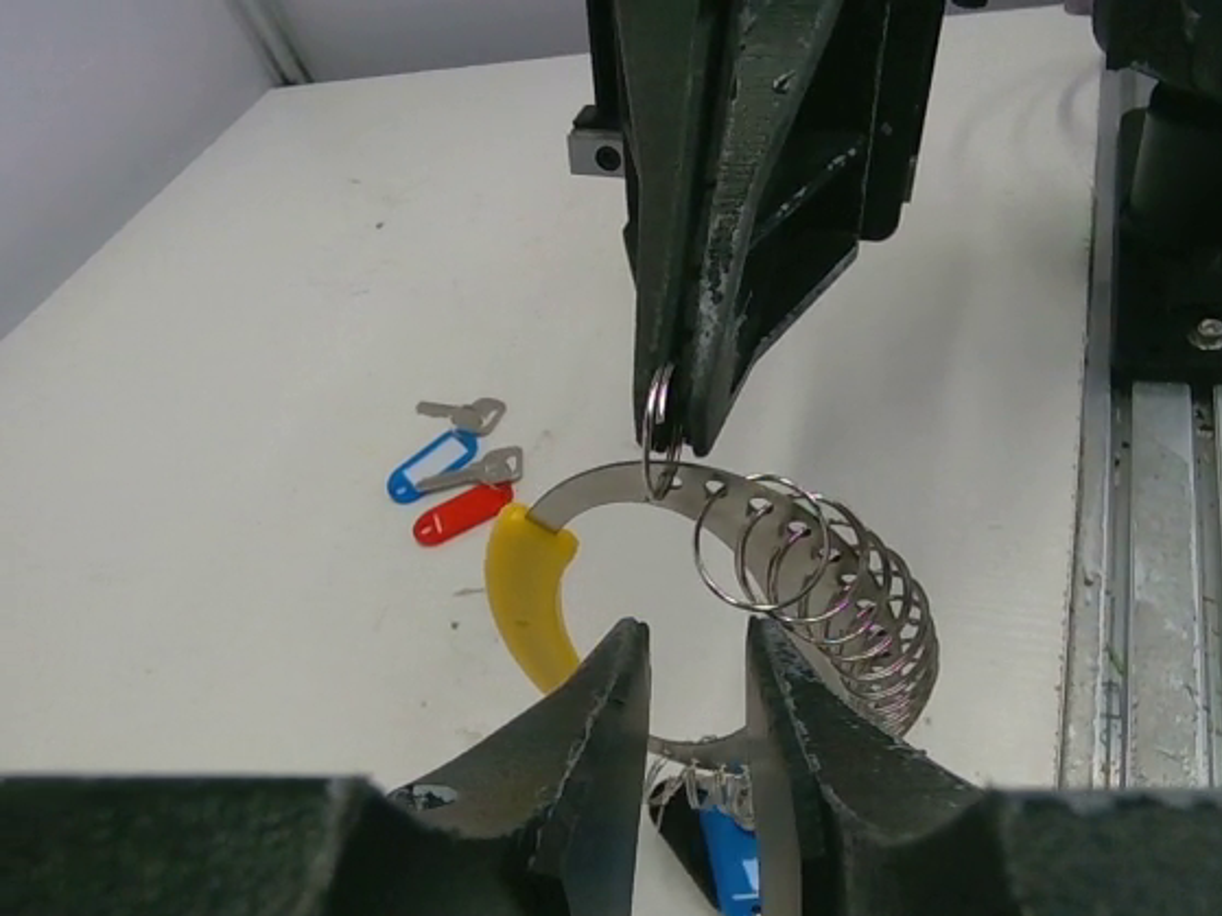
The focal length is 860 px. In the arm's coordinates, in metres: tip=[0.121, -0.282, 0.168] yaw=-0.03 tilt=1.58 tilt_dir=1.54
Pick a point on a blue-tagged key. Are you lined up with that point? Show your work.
Blue-tagged key: pixel (739, 871)
Where the gripper would land if lowered vertically: (806, 900)
Offset right in the picture ≈ -0.018 m
Offset up in the picture ≈ 0.004 m
Picture right, in the arm's axes = (cos(yaw), sin(yaw)) = (cos(-0.03), sin(-0.03)) = (1.000, -0.030)
Picture up, in the arm's axes = (-sin(yaw), cos(yaw)) = (0.030, 1.000)
Move = offset right · picture right + offset up · picture up = -0.018 · (1.000, -0.030) + 0.004 · (0.030, 1.000) = (-0.018, 0.005) m
Goal = tip + move = (0.121, -0.282) + (-0.018, 0.005) = (0.103, -0.277) m
Distance to move = √((-0.018)² + 0.005²) = 0.019 m
Lined up (within 0.02 m)? 0.019 < 0.02, so yes
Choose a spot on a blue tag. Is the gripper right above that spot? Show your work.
Blue tag: pixel (433, 466)
Where the gripper would land if lowered vertically: (806, 900)
Offset right in the picture ≈ -0.165 m
Offset up in the picture ≈ 0.204 m
Picture right, in the arm's axes = (cos(yaw), sin(yaw)) = (cos(-0.03), sin(-0.03)) = (1.000, -0.030)
Picture up, in the arm's axes = (-sin(yaw), cos(yaw)) = (0.030, 1.000)
Move = offset right · picture right + offset up · picture up = -0.165 · (1.000, -0.030) + 0.204 · (0.030, 1.000) = (-0.159, 0.209) m
Goal = tip + move = (0.121, -0.282) + (-0.159, 0.209) = (-0.038, -0.073) m
Distance to move = √((-0.159)² + 0.209²) = 0.263 m
Lined up (within 0.02 m)? 0.263 ≥ 0.02, so no
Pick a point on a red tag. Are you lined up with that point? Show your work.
Red tag: pixel (462, 514)
Where the gripper would land if lowered vertically: (806, 900)
Offset right in the picture ≈ -0.144 m
Offset up in the picture ≈ 0.172 m
Picture right, in the arm's axes = (cos(yaw), sin(yaw)) = (cos(-0.03), sin(-0.03)) = (1.000, -0.030)
Picture up, in the arm's axes = (-sin(yaw), cos(yaw)) = (0.030, 1.000)
Move = offset right · picture right + offset up · picture up = -0.144 · (1.000, -0.030) + 0.172 · (0.030, 1.000) = (-0.139, 0.176) m
Goal = tip + move = (0.121, -0.282) + (-0.139, 0.176) = (-0.018, -0.106) m
Distance to move = √((-0.139)² + 0.176²) = 0.224 m
Lined up (within 0.02 m)? 0.224 ≥ 0.02, so no
